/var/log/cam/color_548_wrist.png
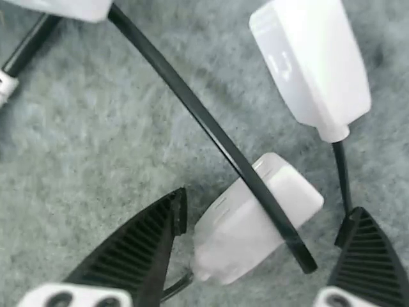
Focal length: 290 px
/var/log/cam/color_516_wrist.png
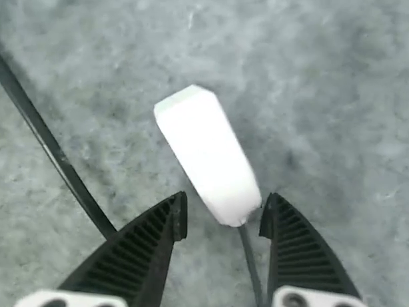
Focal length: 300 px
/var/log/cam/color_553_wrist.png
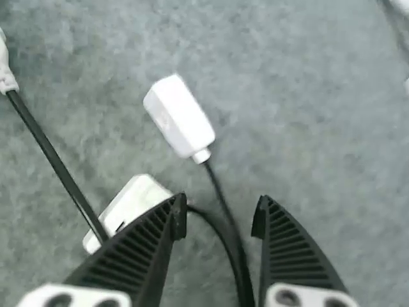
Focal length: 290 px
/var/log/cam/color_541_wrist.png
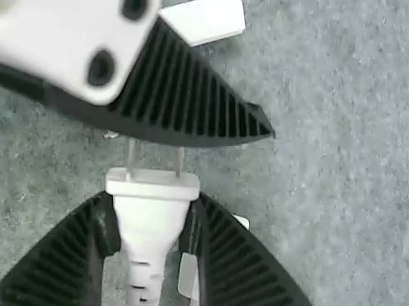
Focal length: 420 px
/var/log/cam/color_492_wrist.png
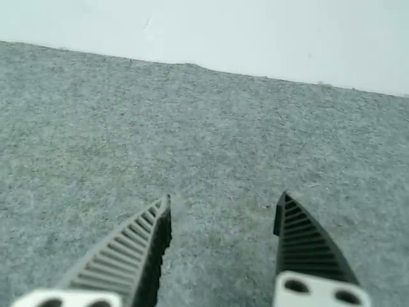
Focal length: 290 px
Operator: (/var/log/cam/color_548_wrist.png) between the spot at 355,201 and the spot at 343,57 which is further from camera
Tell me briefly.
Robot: The spot at 355,201 sits farther back.
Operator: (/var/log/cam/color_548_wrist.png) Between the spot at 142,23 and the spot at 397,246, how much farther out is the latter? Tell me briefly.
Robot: About 30 mm further away.
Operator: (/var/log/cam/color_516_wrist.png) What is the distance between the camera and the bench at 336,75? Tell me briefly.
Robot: About 132 mm.
